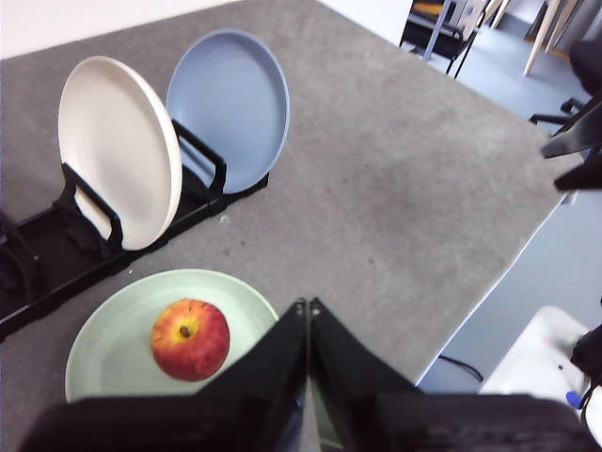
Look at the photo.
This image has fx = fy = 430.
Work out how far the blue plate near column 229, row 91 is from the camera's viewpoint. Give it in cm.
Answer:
approx. 54.9 centimetres
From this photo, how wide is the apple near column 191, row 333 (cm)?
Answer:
approx. 6.6 centimetres
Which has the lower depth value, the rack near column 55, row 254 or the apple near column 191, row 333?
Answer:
the apple
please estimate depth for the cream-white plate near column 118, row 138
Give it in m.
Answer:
approx. 0.475 metres
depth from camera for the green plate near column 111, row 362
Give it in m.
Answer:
approx. 0.418 metres
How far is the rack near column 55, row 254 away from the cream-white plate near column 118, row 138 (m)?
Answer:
approx. 0.146 metres
